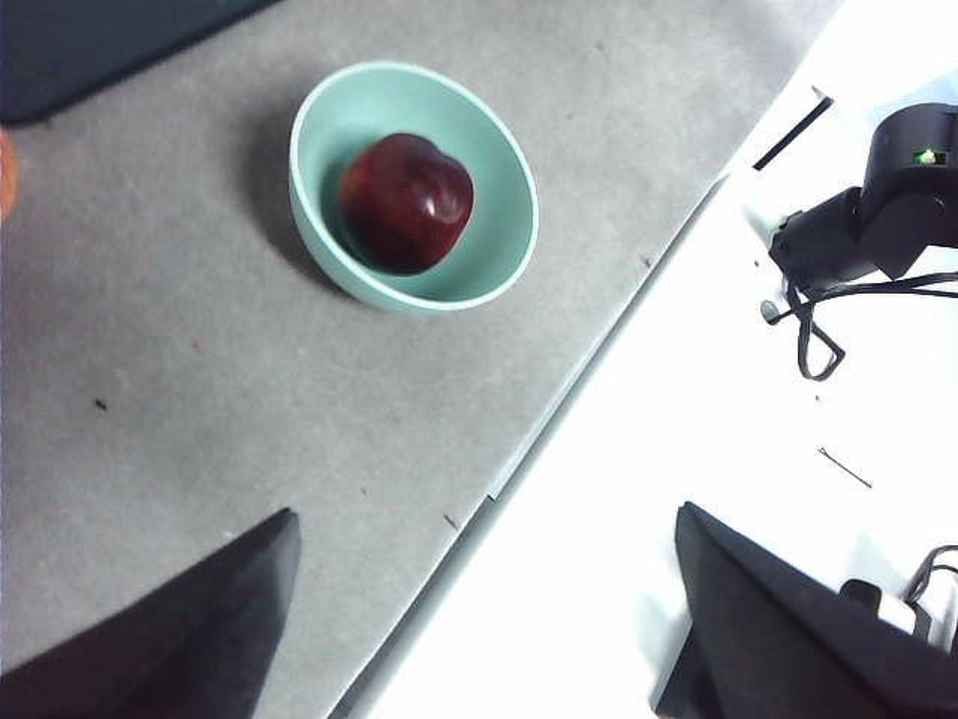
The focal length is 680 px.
Ignore everything else; how wide is the plum? Report lengths in millimetres. Number only.
61
For the log: distance between the teal bowl located at (500, 255) and the plum located at (404, 201)? Report lengths in millimetres. Number only.
62
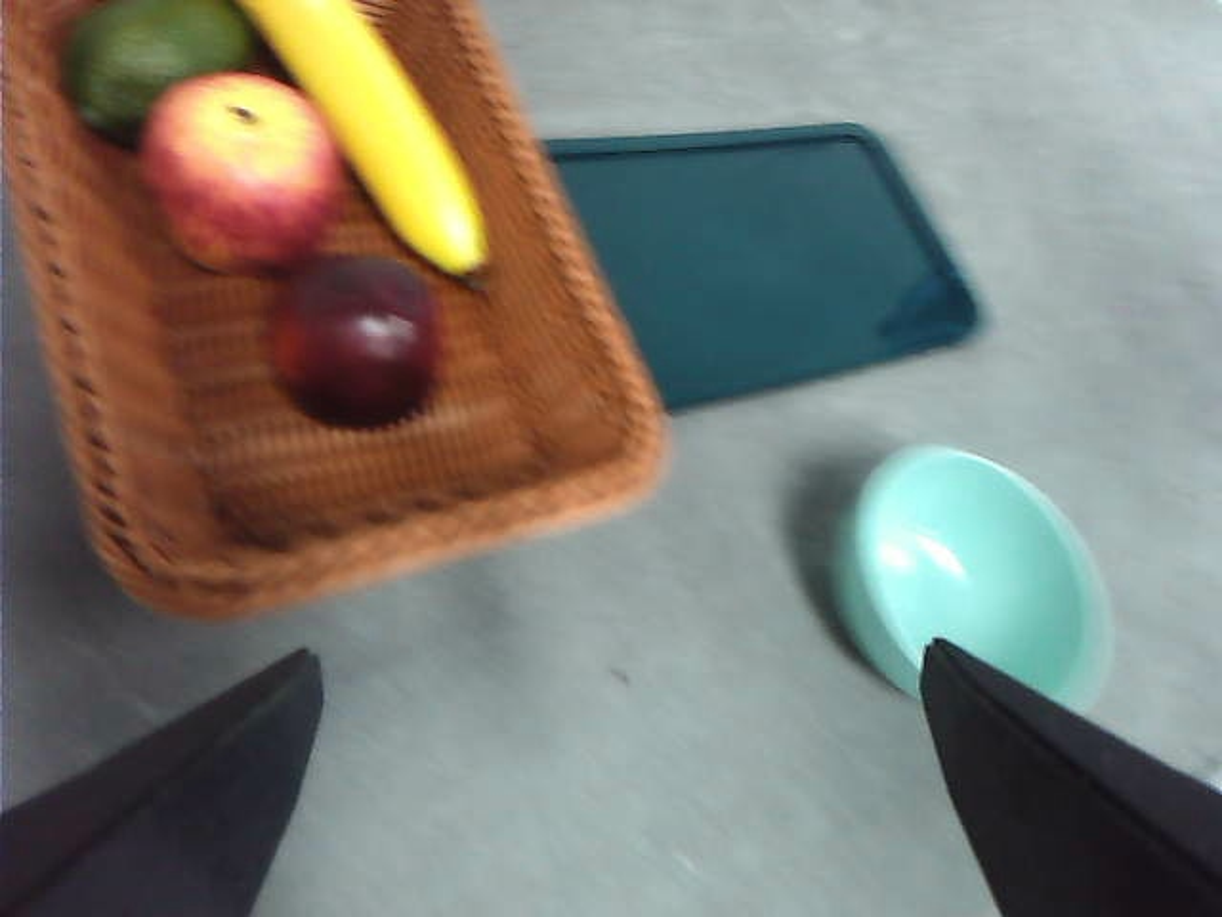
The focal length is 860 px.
For the log: distance between the yellow banana located at (373, 119) and the red-orange apple located at (237, 165)? Report lengths in millimetres. Number only.
74
